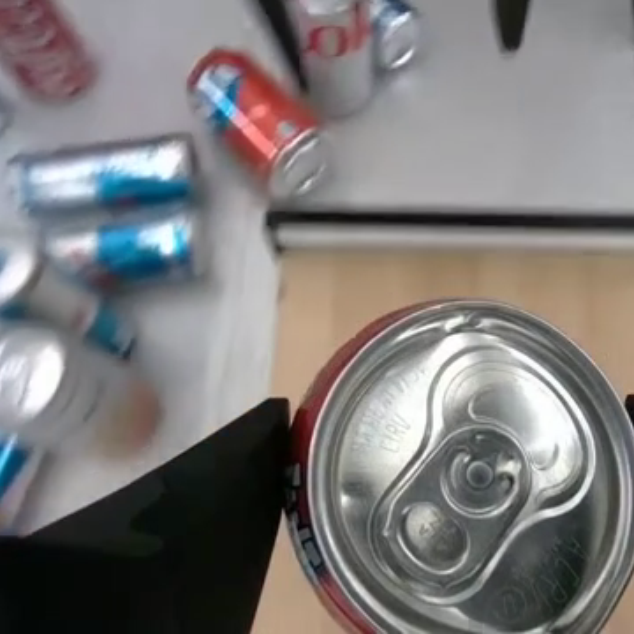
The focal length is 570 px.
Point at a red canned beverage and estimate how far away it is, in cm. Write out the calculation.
Location: (265, 124)
Opposite edges: (203, 56), (317, 183)
Apparent size = √((317 − 203)² + (183 − 56)²) = 171 px
Physical size ≈ 13.2 cm
Distance = focal length × physical size / apparent size = 570 × 13.2 / 171 = 44.0 cm
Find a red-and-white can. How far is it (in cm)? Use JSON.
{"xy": [29, 34], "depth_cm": 43.3}
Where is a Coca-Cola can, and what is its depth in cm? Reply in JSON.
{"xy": [335, 76], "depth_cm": 46.0}
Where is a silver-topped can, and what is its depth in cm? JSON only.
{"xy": [2, 282], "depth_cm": 30.2}
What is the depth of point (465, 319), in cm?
9.0
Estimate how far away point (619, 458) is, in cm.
8.4
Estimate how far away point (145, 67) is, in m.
0.516
